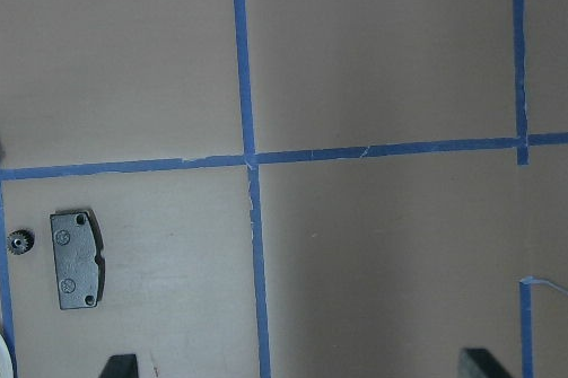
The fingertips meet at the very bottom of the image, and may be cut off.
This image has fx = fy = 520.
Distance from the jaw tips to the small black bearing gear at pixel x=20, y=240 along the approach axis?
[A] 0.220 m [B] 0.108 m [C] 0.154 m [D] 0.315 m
D
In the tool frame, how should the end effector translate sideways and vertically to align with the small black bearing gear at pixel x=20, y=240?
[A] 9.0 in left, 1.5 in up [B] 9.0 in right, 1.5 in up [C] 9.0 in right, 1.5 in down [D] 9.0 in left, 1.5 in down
D
